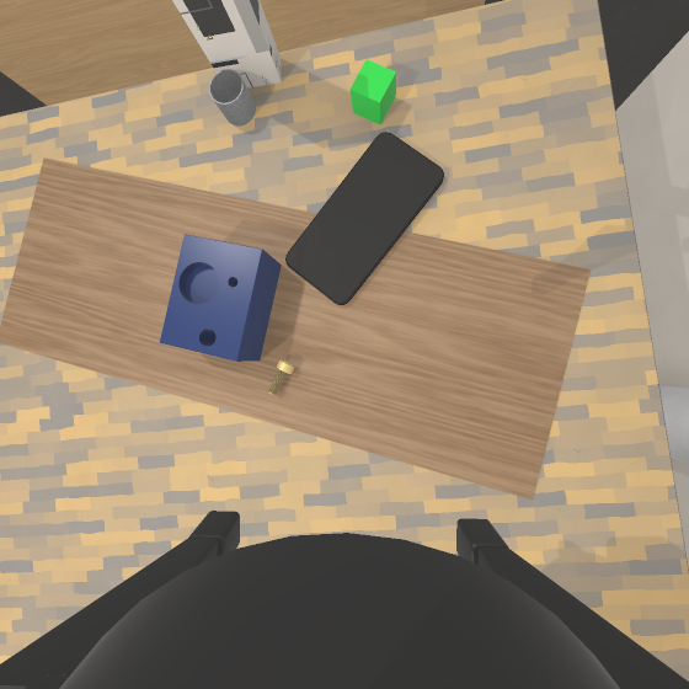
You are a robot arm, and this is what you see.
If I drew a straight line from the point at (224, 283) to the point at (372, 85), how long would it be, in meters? 0.212 m
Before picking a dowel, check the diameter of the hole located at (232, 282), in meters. 0.009 m
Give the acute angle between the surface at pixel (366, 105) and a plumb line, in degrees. 0°
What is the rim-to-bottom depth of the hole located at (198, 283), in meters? 0.010 m
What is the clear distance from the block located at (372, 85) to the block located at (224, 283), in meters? 0.159 m
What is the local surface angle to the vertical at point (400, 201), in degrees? 90°
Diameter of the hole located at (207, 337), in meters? 0.015 m
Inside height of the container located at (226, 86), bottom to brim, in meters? 0.028 m
